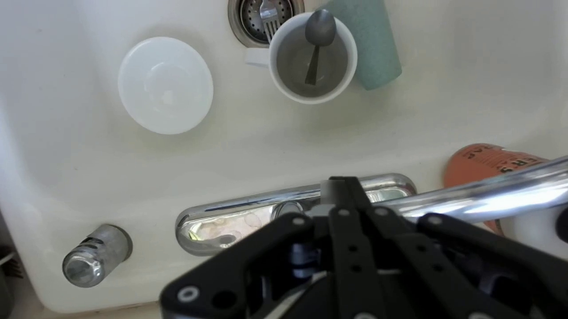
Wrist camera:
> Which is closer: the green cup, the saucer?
the green cup
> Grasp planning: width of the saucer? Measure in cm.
14.0 centimetres
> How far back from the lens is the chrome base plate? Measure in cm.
33.8 centimetres
